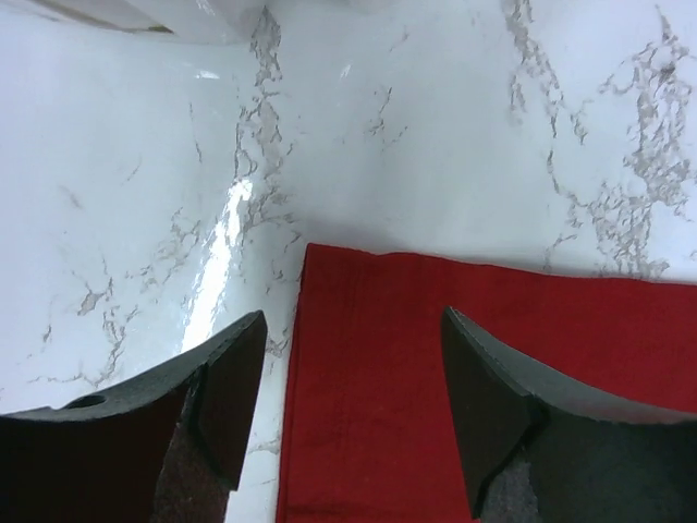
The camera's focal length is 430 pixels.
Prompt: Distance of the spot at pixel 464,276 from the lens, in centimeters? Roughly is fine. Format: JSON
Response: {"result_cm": 18}

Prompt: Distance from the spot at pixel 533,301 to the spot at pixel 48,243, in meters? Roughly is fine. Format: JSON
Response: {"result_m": 0.19}

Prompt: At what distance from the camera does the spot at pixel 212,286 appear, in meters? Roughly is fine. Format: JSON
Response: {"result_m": 0.17}

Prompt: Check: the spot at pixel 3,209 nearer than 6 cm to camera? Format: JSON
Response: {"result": false}

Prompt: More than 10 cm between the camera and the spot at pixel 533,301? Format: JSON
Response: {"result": true}

